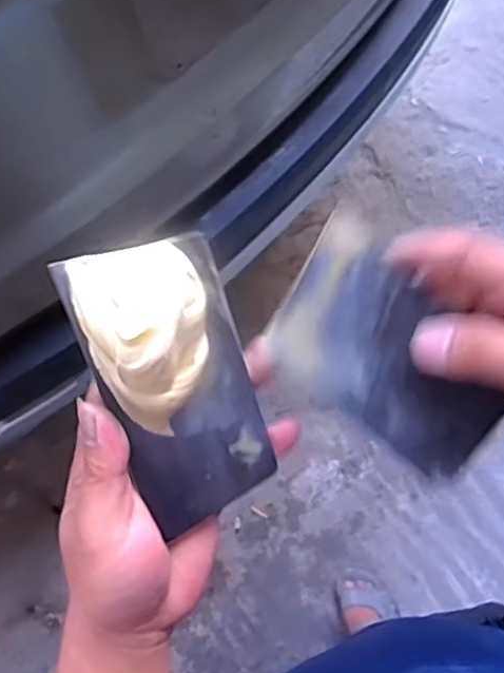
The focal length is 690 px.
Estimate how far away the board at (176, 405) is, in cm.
31.2
